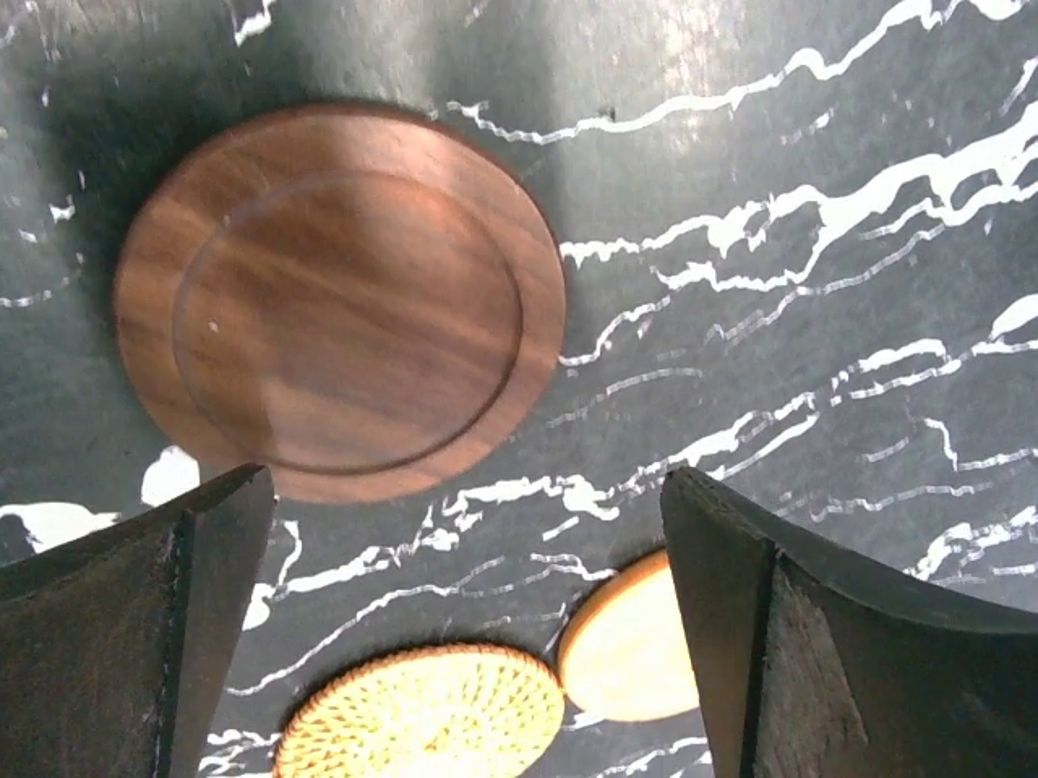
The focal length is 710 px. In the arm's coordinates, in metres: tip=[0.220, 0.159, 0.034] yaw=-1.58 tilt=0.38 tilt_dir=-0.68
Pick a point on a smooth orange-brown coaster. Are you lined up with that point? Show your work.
Smooth orange-brown coaster: pixel (343, 279)
Where the gripper would land: (446, 432)
Error right in the picture ≈ -0.019 m
Error up in the picture ≈ 0.040 m
Picture right, in the arm's axes = (cos(yaw), sin(yaw)) = (cos(-1.58), sin(-1.58)) = (-0.009, -1.000)
Picture up, in the arm's axes = (-sin(yaw), cos(yaw)) = (1.000, -0.009)
Move = error right * picture right + error up * picture up = -0.019 * (-0.009, -1.000) + 0.040 * (1.000, -0.009) = (0.040, 0.019) m
Target = tip + move = (0.220, 0.159) + (0.040, 0.019) = (0.260, 0.178) m
Length of the move = sqrt(0.040^2 + 0.019^2) = 0.044 m
Lined up (within 0.02 m)? 0.044 >= 0.02, so no
